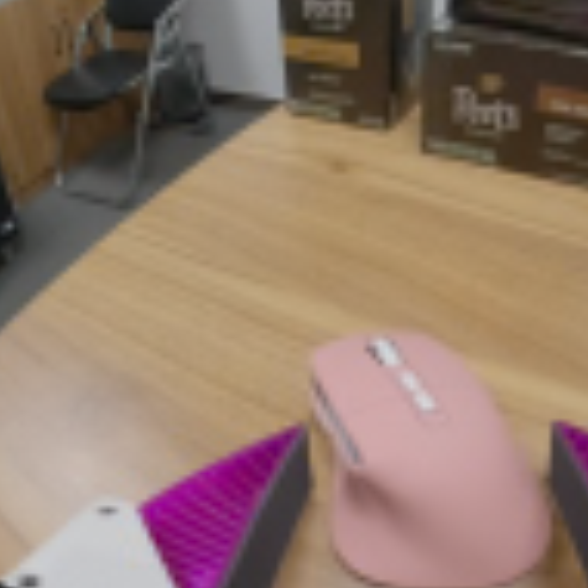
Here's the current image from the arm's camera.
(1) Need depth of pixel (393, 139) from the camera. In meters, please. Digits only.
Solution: 0.404
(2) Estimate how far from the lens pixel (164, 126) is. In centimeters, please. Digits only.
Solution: 214.6
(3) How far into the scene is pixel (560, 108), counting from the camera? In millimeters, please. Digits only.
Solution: 303
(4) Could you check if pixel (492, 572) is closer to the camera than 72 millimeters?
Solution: no
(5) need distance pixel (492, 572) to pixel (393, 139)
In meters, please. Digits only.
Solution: 0.325
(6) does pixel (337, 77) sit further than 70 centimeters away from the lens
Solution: no
